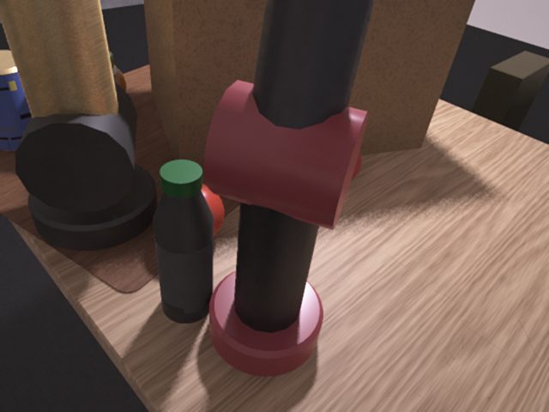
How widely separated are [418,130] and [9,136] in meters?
0.567

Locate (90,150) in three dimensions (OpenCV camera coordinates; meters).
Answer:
(-0.162, -0.049, 0.373)

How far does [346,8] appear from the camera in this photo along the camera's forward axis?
0.682ft

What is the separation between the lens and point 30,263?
141.3 centimetres

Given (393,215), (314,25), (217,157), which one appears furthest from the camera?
(393,215)

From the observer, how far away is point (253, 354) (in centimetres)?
32.9

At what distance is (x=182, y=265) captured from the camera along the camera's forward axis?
333 millimetres

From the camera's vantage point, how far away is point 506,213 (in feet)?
1.843

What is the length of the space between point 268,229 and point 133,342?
0.179 m

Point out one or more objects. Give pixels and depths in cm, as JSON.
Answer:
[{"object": "bottle", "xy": [184, 243], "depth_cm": 31.9}]

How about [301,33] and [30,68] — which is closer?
[301,33]

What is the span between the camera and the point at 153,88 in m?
0.690

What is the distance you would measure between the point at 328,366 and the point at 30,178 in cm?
31.1

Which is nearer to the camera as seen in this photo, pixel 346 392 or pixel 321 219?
pixel 321 219

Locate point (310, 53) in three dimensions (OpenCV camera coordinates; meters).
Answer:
(0.018, -0.077, 0.215)

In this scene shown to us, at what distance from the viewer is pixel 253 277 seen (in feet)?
1.009

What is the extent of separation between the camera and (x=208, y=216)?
0.327 metres

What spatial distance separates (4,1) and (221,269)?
0.288 meters
